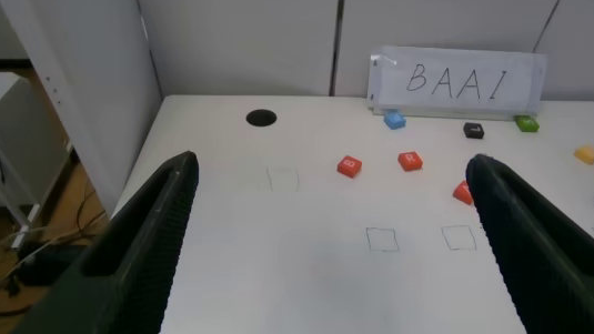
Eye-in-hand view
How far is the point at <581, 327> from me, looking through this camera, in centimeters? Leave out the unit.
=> 6.9
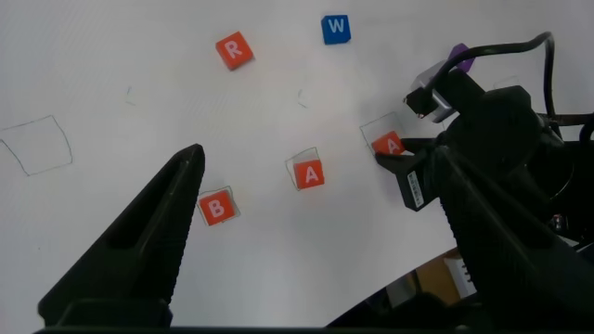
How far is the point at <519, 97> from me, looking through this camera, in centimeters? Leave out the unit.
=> 20.4
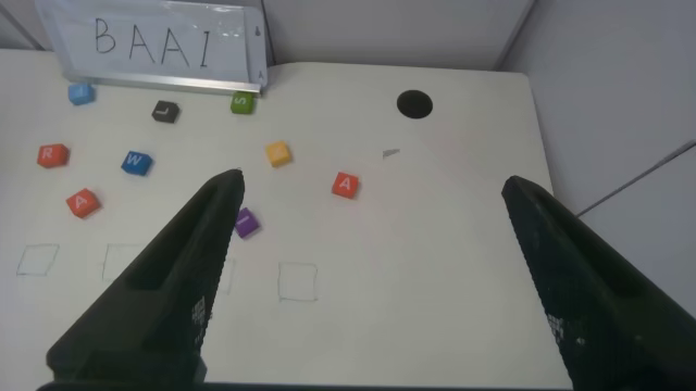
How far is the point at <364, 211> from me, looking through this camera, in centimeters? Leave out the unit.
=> 50.0
